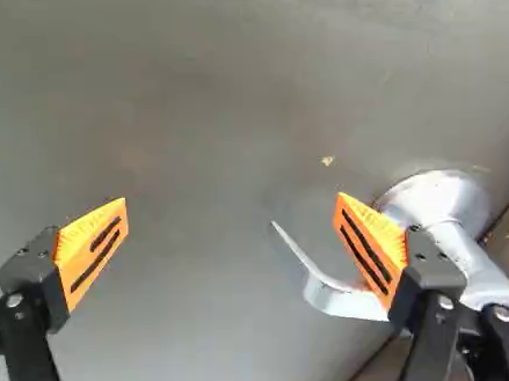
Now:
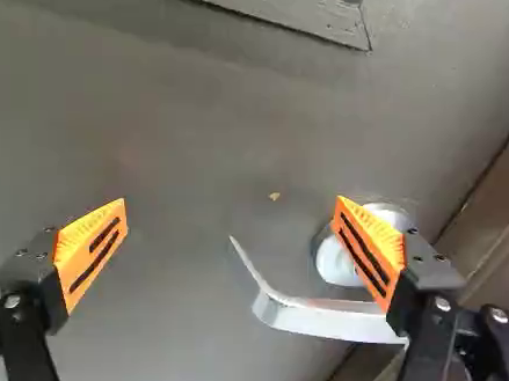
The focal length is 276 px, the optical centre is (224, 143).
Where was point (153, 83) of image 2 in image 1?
[193, 28]
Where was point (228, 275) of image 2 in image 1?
[269, 251]
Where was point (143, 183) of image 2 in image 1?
[178, 149]
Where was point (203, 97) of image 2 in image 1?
[250, 45]
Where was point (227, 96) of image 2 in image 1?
[279, 43]
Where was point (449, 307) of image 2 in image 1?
on the gripper
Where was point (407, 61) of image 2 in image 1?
out of view
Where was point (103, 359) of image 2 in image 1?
[134, 338]
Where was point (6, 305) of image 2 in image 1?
on the gripper
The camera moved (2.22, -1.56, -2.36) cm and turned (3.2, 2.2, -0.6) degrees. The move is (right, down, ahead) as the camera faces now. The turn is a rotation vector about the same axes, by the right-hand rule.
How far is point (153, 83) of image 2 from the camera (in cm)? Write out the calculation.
Match in image 1: (193, 28)
Lens distortion: small
Corrected for the turn = (193, 28) rotated by (-3.2, -2.2, 0.6) degrees = (184, 45)
Parallax in y = 45 − 83 = -38 px
Pixels from centre = 45 − 143 = -98 px
Depth = (focal length × move down − pixels from centre × move ahead) ÷ parallax = (276 × (-1.56) − (-98) × (-2.36)) ÷ (-38) = (-430.56 − 231.28) ÷ (-38) = -661.84 ÷ (-38) = 17.4 cm
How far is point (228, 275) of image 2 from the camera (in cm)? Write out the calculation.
Match in image 1: (269, 251)
Lens distortion: small
Corrected for the turn = (269, 251) rotated by (-3.2, -2.2, 0.6) degrees = (258, 269)
Parallax in x = 258 − 228 = 30 px
Pixels from centre = 258 − 224 = 34 px
Depth = (focal length × move right − pixels from centre × move ahead) ÷ parallax = (276 × 2.22 − 34 × (-2.36)) ÷ 30 = (612.72 − (-80.24)) ÷ 30 = 692.96 ÷ 30 = 23.1 cm
